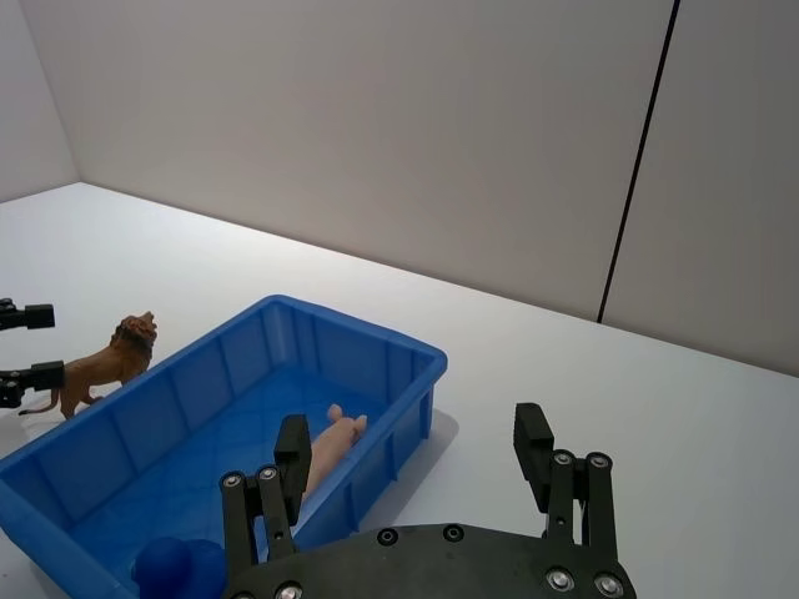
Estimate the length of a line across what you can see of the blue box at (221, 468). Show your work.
True span ≈ 25.0 cm
Endpoints: (49, 575), (423, 344)
Span in pixels = √((423 - 49)² + (575 - 344)²) = 440 px
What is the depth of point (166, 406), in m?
0.362
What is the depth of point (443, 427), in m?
0.401
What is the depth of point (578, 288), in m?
0.529
